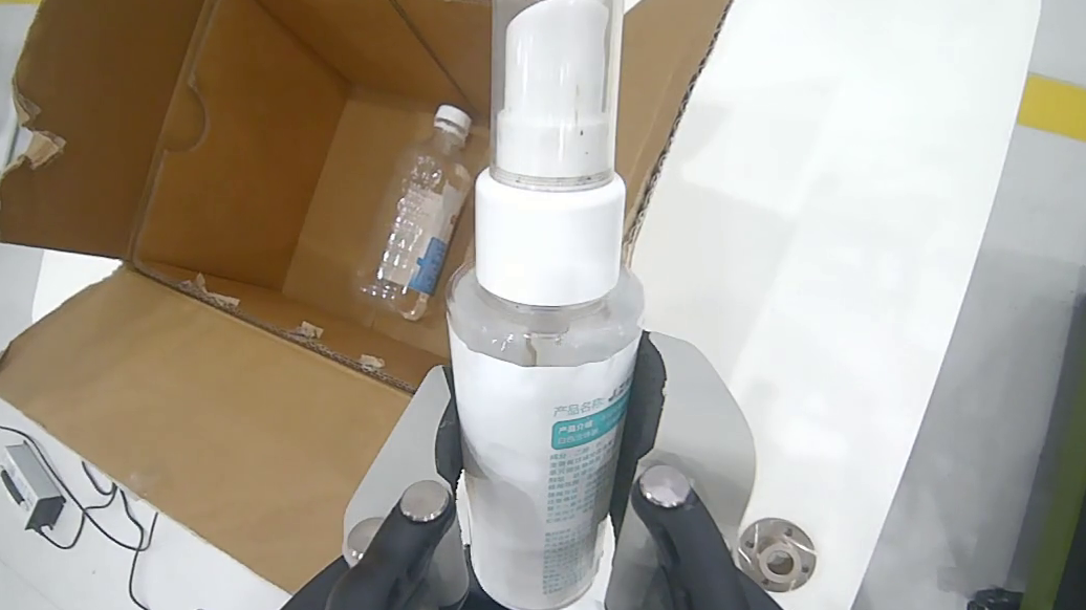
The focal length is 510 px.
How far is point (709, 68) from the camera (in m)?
0.402
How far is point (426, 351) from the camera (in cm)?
44.8
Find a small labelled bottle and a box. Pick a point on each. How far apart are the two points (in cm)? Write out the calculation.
Small labelled bottle: at (430, 180), depth ≈ 41.5 cm
Box: at (220, 123), depth ≈ 38.2 cm
Gap across the image ≈ 16.4 cm
Depth gap = 41.5 - 38.2 = 3.3 cm
Total distance = √(gap across the image² + depth gap²) = √(16.4² + 3.3²) = 16.7 cm
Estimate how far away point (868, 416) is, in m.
0.370
